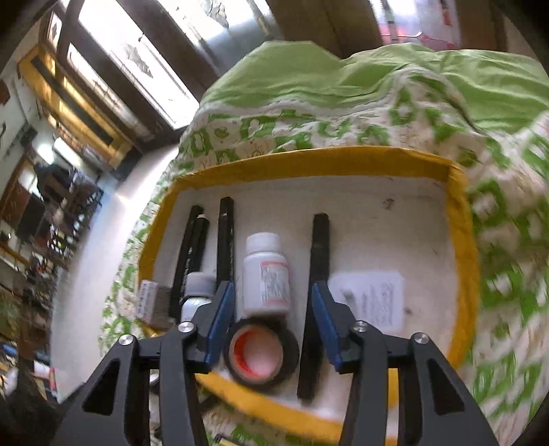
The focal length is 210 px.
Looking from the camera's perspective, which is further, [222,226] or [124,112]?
[124,112]

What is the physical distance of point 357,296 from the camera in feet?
0.390

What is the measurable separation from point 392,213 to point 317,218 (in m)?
0.062

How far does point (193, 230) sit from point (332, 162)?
17.0cm

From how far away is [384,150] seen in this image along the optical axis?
12.1 cm

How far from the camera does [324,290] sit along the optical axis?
0.341ft

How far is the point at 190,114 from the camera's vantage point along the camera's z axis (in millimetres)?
1373

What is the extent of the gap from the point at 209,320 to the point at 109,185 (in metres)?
3.518

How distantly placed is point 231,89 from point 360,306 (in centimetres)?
30.2

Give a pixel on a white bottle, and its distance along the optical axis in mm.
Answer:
(265, 274), 146 mm

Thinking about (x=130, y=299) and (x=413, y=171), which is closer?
(x=413, y=171)

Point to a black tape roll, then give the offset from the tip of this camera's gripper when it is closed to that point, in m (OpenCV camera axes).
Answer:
(262, 353), offset (-0.010, 0.062, 0.018)

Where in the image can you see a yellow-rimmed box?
(462,240)

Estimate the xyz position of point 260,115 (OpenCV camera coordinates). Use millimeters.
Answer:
(-17, -143, 234)

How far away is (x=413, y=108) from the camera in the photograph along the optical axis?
0.138m

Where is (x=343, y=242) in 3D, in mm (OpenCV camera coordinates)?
(55, 9, 159)

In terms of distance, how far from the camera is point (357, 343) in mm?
69

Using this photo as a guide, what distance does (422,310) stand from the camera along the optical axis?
11.1cm

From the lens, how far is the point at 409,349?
61mm

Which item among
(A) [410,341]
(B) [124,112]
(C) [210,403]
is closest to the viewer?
(A) [410,341]
